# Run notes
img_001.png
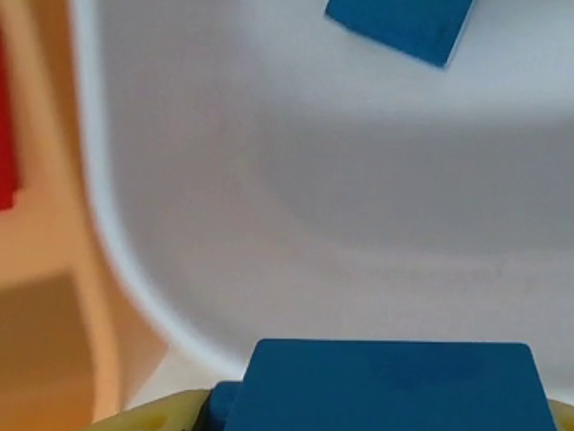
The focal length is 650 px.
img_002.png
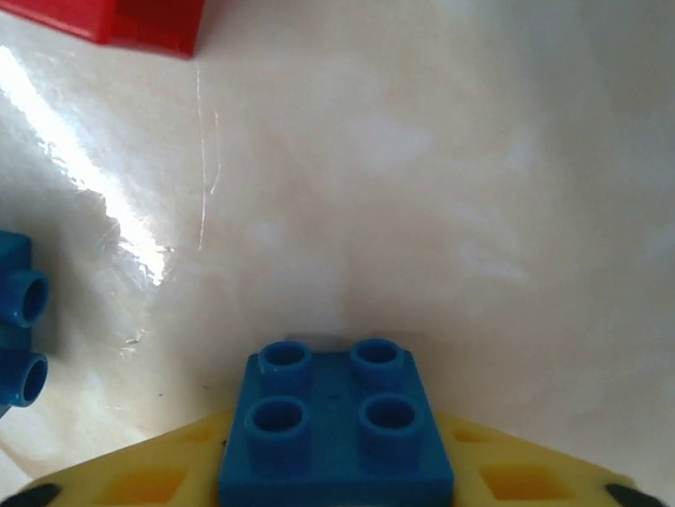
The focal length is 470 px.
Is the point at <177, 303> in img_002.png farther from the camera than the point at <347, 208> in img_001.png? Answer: no
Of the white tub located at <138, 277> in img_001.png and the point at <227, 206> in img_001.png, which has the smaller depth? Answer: white tub located at <138, 277> in img_001.png
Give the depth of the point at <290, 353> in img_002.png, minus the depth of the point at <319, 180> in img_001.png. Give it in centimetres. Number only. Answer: -11.0
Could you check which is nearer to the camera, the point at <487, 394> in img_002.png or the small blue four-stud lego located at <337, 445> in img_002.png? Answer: small blue four-stud lego located at <337, 445> in img_002.png
